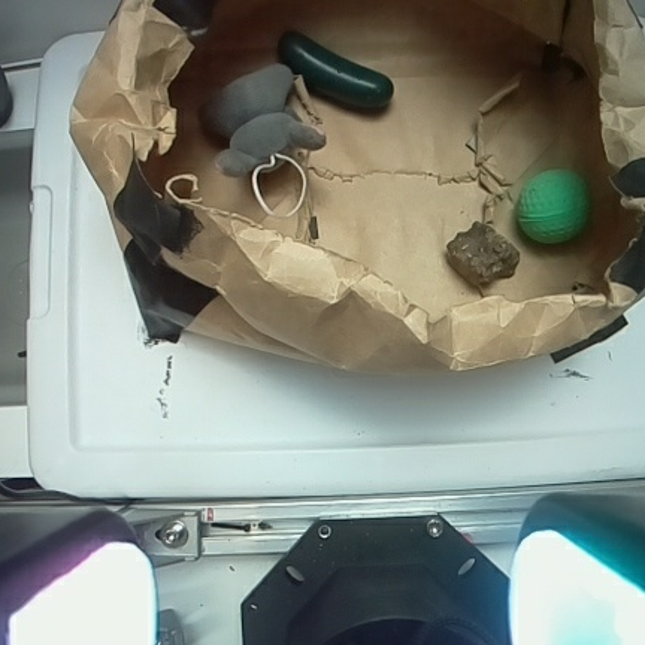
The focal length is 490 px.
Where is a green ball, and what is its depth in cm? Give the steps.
Pixel: (554, 208)
Edges: (552, 169), (552, 244)
Size in pixels = 244 − 169 = 75 px
Physical size ≈ 4.2 cm
Distance from the camera = focal length × physical size / size in pixels = 490 × 4.2 / 75 = 27.4 cm
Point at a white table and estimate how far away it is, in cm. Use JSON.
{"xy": [369, 411], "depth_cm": 28.8}
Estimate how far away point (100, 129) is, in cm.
19.8
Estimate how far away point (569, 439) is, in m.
0.283
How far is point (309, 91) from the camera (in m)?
0.300
